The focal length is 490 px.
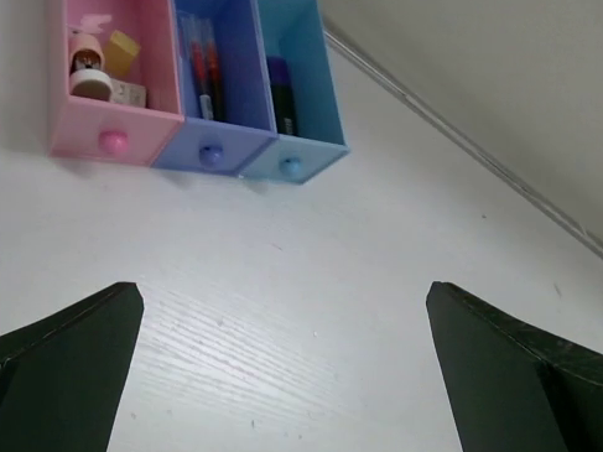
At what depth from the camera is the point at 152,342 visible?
0.340m

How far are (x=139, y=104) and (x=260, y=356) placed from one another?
8.60 inches

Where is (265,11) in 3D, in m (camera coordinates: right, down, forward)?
(-0.034, -0.205, 0.468)

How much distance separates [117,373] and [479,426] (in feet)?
0.308

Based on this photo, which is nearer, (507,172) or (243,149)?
(243,149)

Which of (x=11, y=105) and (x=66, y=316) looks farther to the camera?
(x=11, y=105)

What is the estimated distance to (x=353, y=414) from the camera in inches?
16.25

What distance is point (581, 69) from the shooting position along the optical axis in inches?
22.18

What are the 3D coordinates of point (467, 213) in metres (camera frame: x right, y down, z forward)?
(0.211, -0.015, 0.614)

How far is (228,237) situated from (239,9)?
19.9 centimetres

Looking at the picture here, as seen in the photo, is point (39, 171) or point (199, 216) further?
point (199, 216)

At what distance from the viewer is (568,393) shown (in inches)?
2.82

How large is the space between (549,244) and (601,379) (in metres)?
0.714

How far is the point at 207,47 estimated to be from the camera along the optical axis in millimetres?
449

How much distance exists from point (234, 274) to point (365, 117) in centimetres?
27.0

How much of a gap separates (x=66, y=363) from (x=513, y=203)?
68.9 centimetres

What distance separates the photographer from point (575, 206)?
781 millimetres

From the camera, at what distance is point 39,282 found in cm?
31.2

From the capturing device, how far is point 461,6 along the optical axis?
1.765ft

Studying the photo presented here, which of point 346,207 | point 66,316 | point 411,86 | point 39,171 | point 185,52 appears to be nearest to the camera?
point 66,316

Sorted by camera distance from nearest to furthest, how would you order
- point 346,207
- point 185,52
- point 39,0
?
point 39,0 → point 185,52 → point 346,207

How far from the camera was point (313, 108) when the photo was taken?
0.453 meters

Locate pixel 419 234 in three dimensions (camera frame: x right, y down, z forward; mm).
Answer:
(133, 10, 546)
